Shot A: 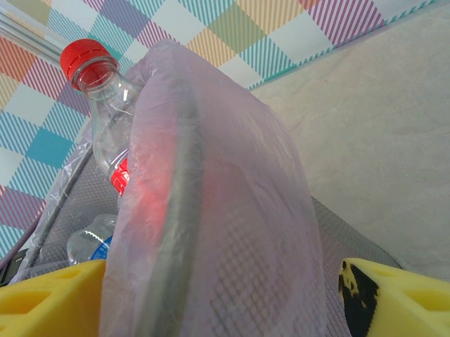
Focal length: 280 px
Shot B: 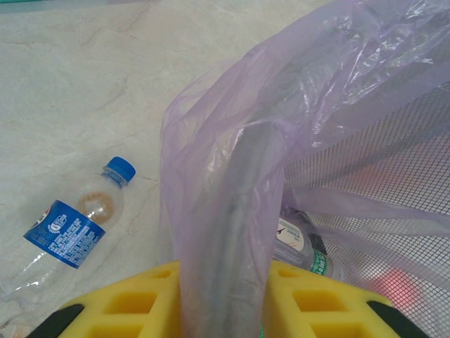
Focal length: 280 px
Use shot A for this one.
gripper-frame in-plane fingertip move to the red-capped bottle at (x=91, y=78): 7.4cm left and 5.1cm up.
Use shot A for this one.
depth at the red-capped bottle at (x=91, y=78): 15.2cm.
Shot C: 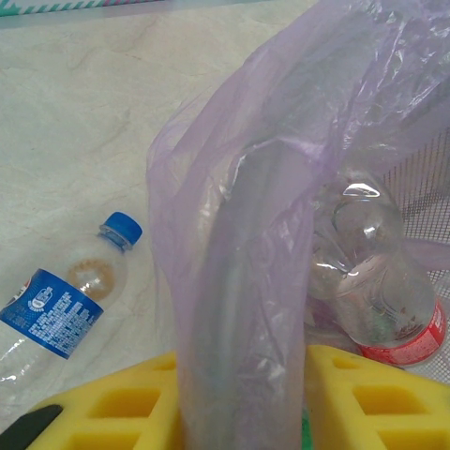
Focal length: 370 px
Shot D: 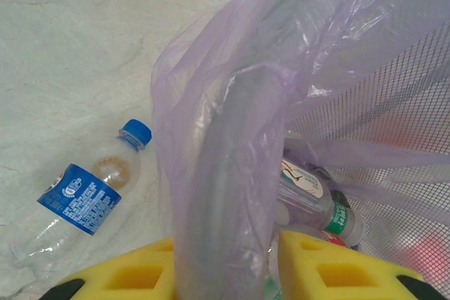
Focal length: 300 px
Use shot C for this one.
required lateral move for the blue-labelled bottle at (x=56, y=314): Left.
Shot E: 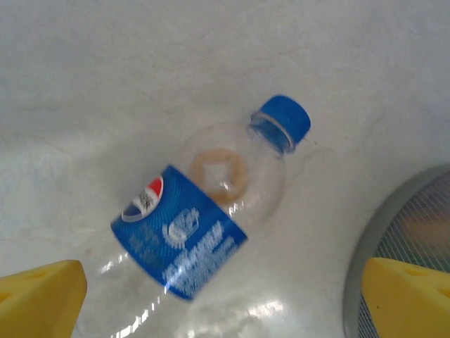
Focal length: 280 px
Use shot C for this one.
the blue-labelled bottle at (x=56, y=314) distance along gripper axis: 12.8cm.
